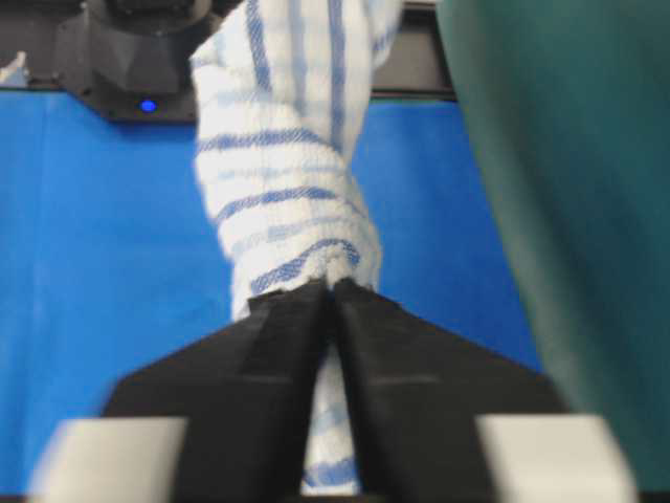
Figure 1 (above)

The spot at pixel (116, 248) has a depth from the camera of five hundred seventy-six millimetres.
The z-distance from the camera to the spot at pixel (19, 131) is six hundred nineteen millimetres.
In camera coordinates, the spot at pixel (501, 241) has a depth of six hundred fifty-five millimetres.
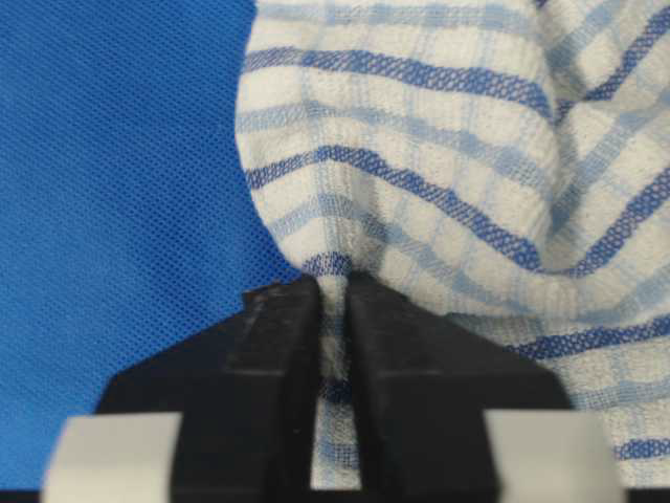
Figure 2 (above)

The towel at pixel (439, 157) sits one hundred sixty millimetres from the camera.
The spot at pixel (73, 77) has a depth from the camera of one hundred sixty-nine millimetres.
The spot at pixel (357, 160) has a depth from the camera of one hundred sixty-one millimetres.
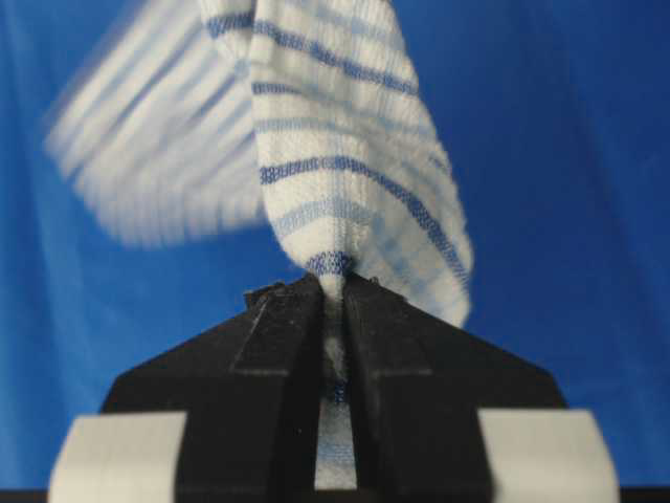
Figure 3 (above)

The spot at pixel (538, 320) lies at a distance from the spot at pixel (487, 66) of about one hundred thirty-seven millimetres.
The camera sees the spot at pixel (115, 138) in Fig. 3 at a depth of three hundred forty-nine millimetres.
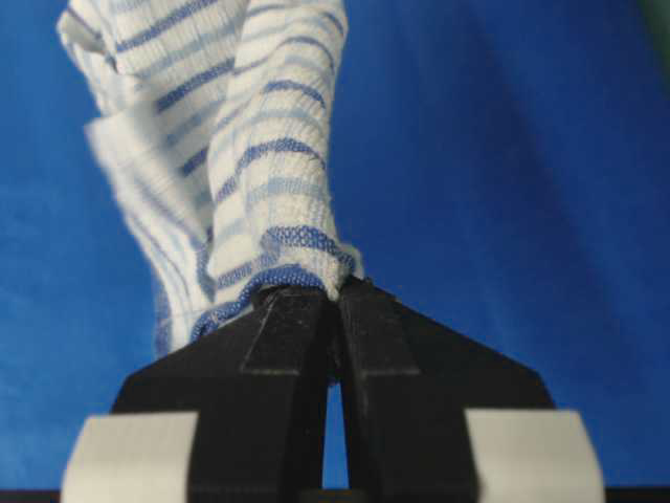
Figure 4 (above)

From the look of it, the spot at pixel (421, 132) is four hundred millimetres from the camera.
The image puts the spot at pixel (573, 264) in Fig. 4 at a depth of three hundred ninety-three millimetres.
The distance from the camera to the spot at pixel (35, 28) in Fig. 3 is three hundred fifty-six millimetres.
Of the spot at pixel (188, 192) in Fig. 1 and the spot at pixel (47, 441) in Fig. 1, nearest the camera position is the spot at pixel (47, 441) in Fig. 1.
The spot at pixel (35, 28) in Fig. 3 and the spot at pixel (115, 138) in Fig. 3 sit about seventy-four millimetres from each other.
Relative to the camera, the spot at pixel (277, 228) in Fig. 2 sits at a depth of one hundred sixty-five millimetres.
